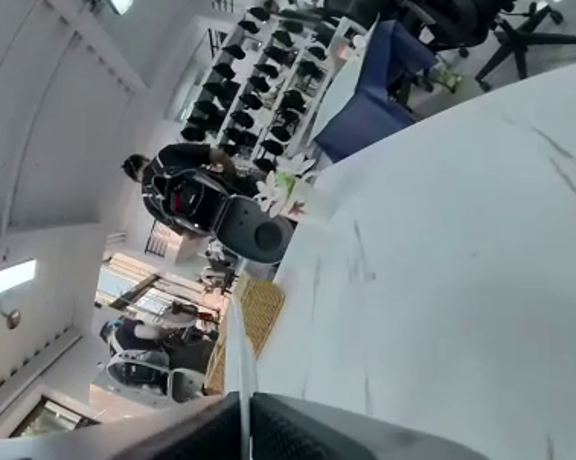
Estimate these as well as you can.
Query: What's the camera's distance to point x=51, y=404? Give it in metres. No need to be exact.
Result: 1.43 m
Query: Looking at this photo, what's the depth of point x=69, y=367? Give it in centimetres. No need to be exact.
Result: 188 cm
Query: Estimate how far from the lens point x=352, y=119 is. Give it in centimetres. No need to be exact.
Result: 127 cm
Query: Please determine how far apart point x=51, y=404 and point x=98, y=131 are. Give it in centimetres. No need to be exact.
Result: 363 cm
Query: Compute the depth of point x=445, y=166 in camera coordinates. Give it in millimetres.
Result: 240 mm
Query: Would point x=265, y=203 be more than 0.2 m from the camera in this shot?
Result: yes
